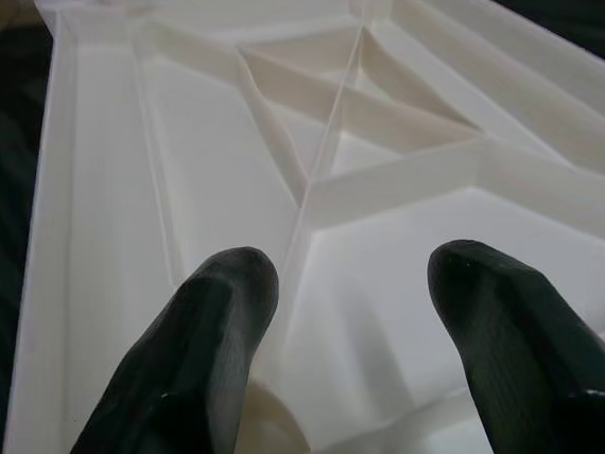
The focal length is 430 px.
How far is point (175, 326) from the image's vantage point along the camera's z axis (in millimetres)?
65

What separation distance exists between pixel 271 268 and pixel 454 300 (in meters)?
0.04

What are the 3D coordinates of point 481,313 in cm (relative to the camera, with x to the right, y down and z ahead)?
(3.3, 1.6, 7.9)

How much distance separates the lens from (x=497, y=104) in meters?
0.24

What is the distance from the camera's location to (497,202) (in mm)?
192

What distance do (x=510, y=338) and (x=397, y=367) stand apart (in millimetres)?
85

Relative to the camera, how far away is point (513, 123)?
8.90 inches

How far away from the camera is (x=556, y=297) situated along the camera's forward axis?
0.07 m

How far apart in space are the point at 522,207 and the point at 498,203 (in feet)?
0.04

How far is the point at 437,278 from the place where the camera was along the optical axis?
0.10m

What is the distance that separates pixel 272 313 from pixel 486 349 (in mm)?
49

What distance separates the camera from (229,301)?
0.07 meters

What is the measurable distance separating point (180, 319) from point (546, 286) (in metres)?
0.06

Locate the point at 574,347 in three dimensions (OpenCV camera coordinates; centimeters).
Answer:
(3.8, 1.7, 5.9)

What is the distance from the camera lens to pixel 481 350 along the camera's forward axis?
0.08m

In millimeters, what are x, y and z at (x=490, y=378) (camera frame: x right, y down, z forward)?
(33, 27, 75)

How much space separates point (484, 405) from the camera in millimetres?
78

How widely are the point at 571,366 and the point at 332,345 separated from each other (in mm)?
104
